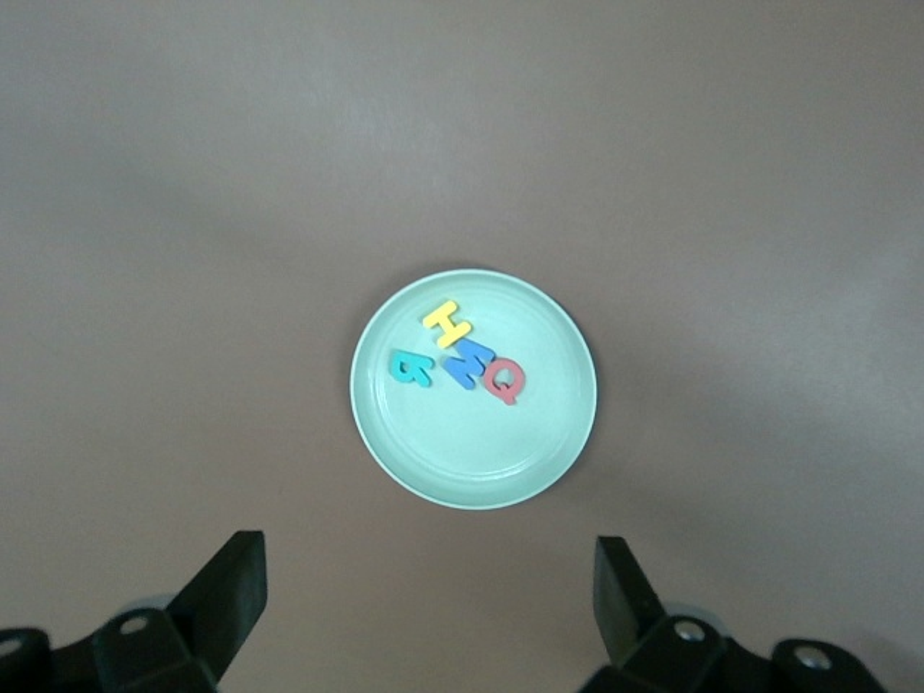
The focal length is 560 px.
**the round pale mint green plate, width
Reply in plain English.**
My estimate is 7.8 in.

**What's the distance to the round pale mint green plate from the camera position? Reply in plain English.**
Estimated at 19.0 in.

